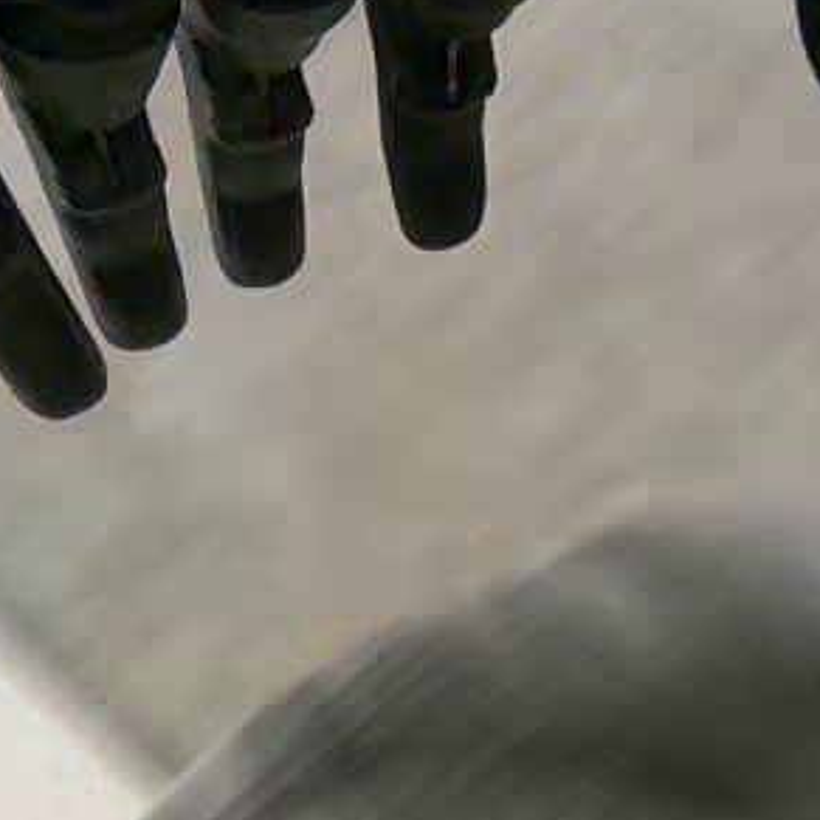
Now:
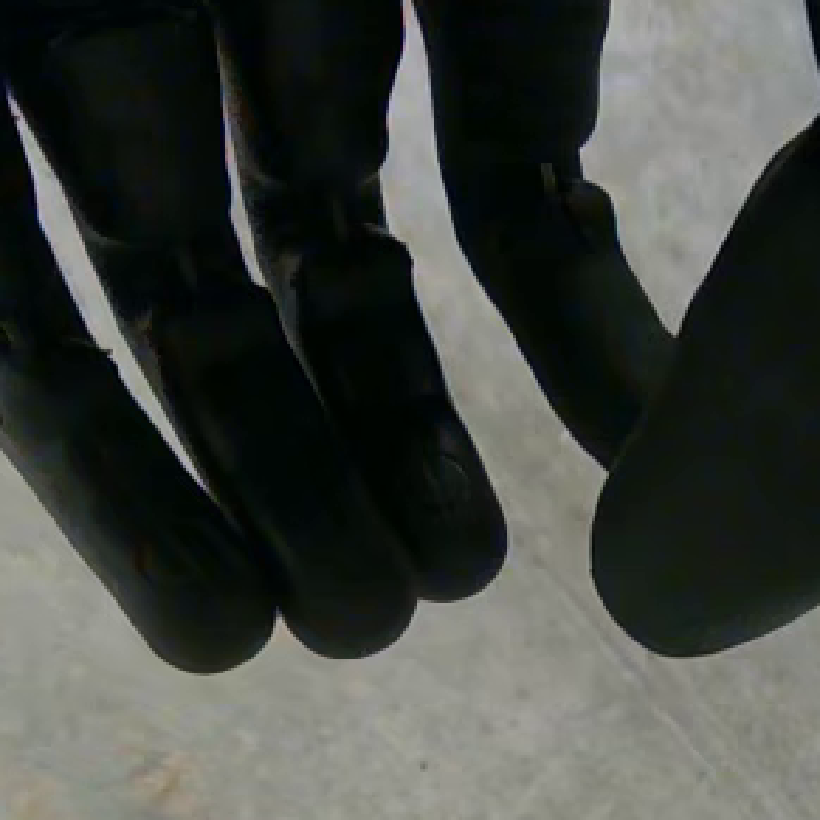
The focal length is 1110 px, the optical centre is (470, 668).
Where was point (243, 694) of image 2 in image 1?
out of view
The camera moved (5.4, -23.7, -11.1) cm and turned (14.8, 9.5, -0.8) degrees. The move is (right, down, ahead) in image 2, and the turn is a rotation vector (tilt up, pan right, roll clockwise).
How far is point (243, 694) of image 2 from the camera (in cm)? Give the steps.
Match in image 1: out of view, so can't triangulate
Depth ≈ 60.0 cm
